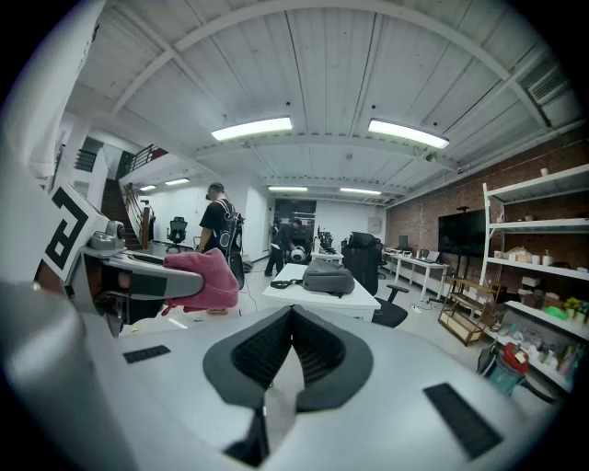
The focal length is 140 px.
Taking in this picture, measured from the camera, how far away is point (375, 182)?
3.77 metres

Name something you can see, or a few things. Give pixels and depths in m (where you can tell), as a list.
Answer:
- white panelled ceiling (294, 74)
- brick wall (418, 229): 3.180 m

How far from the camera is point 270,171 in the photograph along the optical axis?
3.86 meters

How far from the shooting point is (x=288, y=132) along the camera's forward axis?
2130mm

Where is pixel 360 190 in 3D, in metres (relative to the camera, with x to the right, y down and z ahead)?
(1.956, -1.443, 3.737)

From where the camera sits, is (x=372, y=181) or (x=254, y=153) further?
(x=372, y=181)

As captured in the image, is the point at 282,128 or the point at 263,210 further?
the point at 263,210

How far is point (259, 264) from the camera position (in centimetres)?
437.1

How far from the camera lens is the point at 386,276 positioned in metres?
3.88

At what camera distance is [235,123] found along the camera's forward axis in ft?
6.14

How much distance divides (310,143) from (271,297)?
250.1cm

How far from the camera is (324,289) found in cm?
73.9

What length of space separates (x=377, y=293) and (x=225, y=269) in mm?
3289

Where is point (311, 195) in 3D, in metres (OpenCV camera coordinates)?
(0.649, -1.624, 4.922)

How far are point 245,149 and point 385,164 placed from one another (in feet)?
10.19

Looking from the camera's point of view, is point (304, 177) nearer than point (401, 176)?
No

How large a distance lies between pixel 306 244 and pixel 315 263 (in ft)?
8.39

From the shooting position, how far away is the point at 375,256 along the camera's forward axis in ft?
4.73
